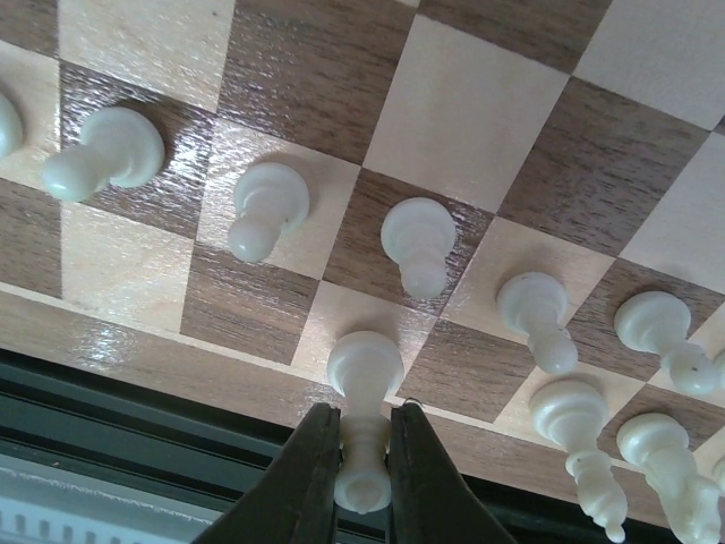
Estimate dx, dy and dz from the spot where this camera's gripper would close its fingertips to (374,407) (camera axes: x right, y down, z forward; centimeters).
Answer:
(0.2, -0.2, 0.8)

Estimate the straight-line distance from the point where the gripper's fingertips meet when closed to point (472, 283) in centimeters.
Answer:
4.1

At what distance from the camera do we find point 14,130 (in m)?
0.09

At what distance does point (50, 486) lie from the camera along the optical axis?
0.644ft

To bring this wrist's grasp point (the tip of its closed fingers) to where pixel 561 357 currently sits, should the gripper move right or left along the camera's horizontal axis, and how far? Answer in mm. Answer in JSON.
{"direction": "right", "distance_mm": 38}

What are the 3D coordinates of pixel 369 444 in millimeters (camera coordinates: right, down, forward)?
(1, 36, 92)

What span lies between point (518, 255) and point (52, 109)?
0.338 feet

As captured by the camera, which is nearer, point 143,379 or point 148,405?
point 143,379

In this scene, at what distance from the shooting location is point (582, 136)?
8.7cm

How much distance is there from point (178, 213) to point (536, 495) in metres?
0.19

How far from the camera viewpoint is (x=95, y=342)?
0.398ft

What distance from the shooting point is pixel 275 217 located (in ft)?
0.27

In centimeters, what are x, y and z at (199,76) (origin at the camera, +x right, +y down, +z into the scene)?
(-3.1, -3.7, 8.4)

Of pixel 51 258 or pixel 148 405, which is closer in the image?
pixel 51 258

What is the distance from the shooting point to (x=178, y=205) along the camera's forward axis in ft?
0.32

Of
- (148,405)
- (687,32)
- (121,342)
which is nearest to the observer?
(687,32)

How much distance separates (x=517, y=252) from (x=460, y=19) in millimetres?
49

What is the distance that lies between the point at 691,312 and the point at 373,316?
0.08 metres

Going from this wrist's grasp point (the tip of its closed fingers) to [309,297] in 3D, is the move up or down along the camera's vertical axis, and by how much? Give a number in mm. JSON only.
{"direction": "up", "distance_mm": 27}

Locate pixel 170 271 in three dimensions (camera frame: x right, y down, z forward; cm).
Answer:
(-4.7, 0.0, 10.8)

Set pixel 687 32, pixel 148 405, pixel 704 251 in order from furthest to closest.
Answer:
pixel 148 405 → pixel 704 251 → pixel 687 32

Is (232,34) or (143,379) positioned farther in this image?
(143,379)

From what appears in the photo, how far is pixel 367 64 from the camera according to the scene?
0.268 ft

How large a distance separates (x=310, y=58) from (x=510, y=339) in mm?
81

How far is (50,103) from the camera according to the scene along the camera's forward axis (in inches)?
3.47

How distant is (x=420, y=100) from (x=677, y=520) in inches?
4.66

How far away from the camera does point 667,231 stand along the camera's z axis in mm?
96
